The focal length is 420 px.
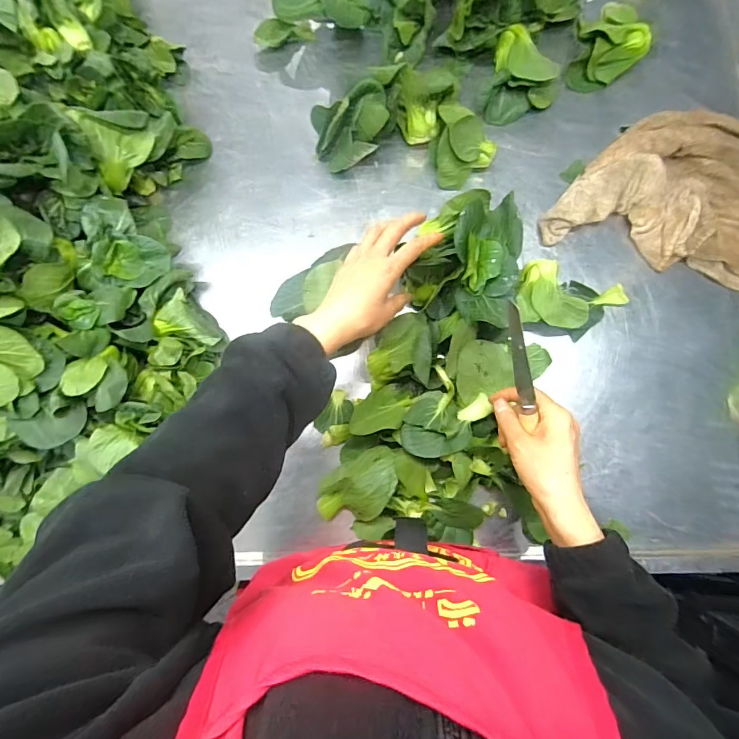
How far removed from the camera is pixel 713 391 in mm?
540

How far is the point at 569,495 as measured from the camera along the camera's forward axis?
0.387 meters

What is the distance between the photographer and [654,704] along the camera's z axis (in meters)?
0.225

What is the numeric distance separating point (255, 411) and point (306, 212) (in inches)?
14.68

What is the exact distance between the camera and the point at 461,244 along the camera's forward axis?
512mm

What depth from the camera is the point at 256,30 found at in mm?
651

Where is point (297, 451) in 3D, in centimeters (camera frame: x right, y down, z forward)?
(-9.6, 11.0, 56.8)

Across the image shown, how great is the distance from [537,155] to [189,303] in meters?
0.529

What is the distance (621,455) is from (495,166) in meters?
0.432

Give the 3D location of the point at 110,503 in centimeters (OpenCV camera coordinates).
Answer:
(-16.6, 8.6, 27.2)

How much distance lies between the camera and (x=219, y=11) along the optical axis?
66.4cm

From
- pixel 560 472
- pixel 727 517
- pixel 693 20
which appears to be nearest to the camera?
pixel 560 472

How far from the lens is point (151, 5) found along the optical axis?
2.239 ft

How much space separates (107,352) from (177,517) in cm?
32.6

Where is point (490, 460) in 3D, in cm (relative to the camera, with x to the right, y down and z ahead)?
(14.7, 11.1, 51.6)

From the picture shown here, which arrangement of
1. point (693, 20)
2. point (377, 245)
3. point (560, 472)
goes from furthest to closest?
point (693, 20)
point (377, 245)
point (560, 472)

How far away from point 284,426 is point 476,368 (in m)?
0.264

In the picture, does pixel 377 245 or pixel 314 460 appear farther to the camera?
pixel 314 460

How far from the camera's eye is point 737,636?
0.448m

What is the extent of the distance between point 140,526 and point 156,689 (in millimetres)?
91

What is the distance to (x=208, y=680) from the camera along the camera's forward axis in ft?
0.706

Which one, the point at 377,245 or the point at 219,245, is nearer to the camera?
the point at 377,245
